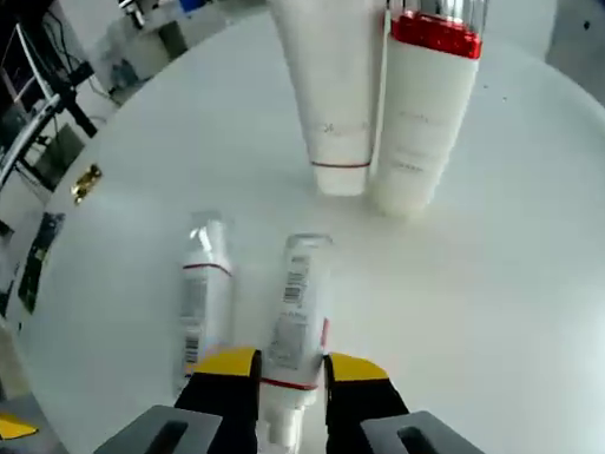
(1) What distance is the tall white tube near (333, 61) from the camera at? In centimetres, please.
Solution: Approx. 9.2 cm.
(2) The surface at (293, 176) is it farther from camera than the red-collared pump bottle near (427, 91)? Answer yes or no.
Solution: Yes.
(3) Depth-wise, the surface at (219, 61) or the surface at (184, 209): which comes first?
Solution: The surface at (184, 209).
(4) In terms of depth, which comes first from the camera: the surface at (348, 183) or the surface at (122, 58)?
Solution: The surface at (348, 183).
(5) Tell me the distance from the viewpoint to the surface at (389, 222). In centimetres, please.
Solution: Approx. 16.6 cm.
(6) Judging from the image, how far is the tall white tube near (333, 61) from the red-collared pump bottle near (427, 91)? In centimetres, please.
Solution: Approx. 4.2 cm.
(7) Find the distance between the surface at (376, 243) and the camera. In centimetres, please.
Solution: Approx. 16.0 cm.
